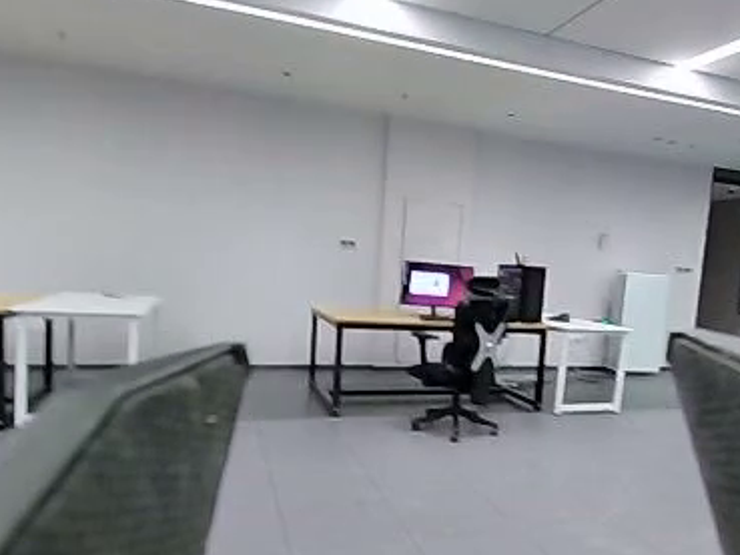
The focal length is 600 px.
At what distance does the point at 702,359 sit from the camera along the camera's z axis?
81mm

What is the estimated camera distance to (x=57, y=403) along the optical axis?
7.0 centimetres

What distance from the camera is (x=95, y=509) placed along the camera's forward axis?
0.205 feet

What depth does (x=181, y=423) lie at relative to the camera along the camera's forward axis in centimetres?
7.9
